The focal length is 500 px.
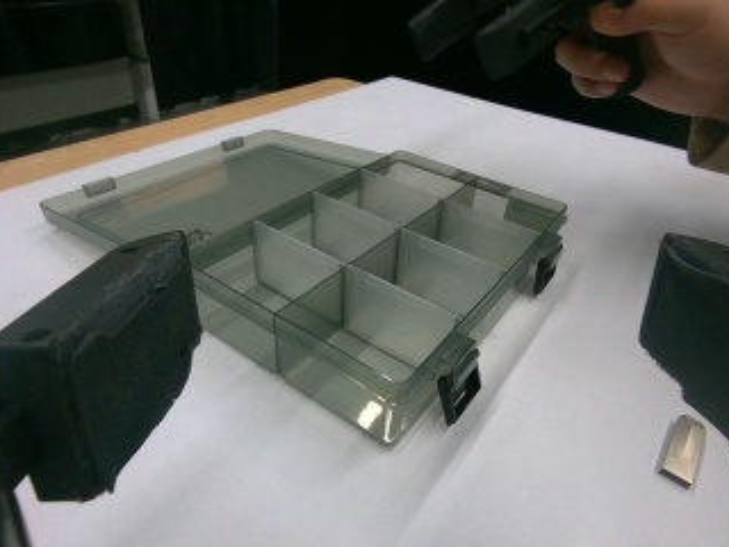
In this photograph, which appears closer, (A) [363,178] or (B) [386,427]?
(B) [386,427]

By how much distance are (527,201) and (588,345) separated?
10.5 cm

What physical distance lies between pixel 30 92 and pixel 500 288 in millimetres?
1668

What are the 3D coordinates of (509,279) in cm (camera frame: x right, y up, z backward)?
(7.2, -0.3, -24.2)

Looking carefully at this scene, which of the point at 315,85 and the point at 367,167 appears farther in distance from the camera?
the point at 315,85

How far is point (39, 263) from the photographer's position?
0.969 ft

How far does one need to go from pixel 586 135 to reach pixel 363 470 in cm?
52.1

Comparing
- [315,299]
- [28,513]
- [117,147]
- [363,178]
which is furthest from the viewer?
[117,147]

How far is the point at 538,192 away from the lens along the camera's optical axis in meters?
0.428

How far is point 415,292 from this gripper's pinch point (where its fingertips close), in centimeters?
17.5

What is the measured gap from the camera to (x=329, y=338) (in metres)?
0.255

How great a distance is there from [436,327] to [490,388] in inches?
1.72

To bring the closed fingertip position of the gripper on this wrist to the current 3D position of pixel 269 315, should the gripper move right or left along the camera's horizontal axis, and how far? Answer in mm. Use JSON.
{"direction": "left", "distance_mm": 53}

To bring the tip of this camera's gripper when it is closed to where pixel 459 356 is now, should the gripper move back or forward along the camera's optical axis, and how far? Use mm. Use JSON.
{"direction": "forward", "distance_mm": 92}

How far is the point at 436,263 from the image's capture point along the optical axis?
26.8cm

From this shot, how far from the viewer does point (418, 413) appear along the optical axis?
207 millimetres

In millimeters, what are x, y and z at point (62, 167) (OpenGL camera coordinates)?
(-260, 91, -435)

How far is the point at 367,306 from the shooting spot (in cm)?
24.2

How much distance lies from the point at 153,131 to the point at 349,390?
43.8 centimetres

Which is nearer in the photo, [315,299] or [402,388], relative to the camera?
[402,388]

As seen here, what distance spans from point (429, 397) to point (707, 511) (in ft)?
0.383

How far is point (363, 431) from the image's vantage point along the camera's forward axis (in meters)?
0.210

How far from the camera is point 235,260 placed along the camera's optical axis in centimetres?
27.0

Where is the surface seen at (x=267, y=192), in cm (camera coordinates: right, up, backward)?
(-7.5, 6.3, -38.7)

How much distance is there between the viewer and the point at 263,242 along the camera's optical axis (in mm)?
270

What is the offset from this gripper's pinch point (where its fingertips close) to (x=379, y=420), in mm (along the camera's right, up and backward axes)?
(-8, -57, -87)

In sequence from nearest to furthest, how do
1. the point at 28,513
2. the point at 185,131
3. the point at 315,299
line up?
the point at 28,513
the point at 315,299
the point at 185,131
